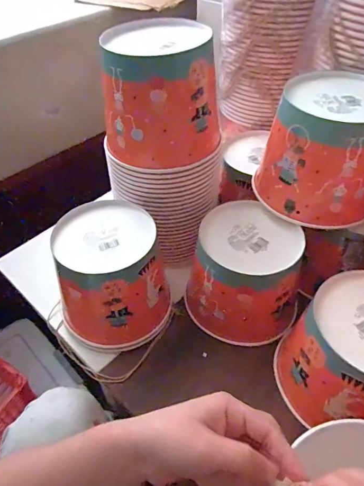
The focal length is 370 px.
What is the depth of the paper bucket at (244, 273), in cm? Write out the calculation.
Opposite edges: (246, 200), (247, 347)
Real size ≈ 19.6 cm
Size in the image = sqrt((247 - 246)^2 + (347 - 200)^2) = 147 px
Distance from the camera = focal length * real size / size in the image = 370 * 19.6 / 147 = 49.3 cm
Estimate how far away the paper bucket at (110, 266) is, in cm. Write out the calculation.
Opposite edges: (111, 199), (111, 351)
Real size ≈ 20.2 cm
Size in the image = 351 - 199 = 152 px
Distance from the camera = focal length * real size / size in the image = 370 * 20.2 / 152 = 49.2 cm
